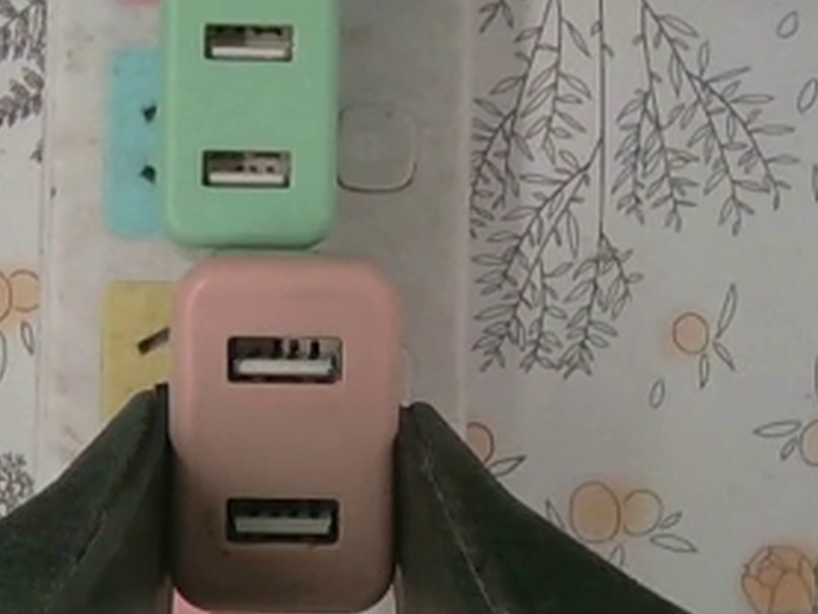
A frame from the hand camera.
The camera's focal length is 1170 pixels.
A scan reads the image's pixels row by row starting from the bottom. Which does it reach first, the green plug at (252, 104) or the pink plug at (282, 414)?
the pink plug

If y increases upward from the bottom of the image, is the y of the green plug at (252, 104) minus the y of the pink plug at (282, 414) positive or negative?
positive

